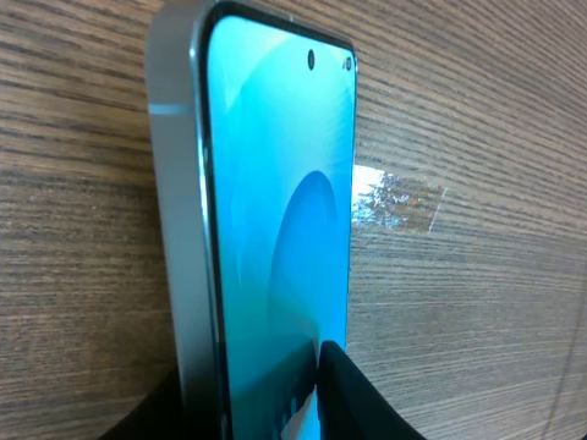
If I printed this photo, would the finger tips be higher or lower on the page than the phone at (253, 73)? lower
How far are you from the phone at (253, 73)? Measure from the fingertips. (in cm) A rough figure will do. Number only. 7
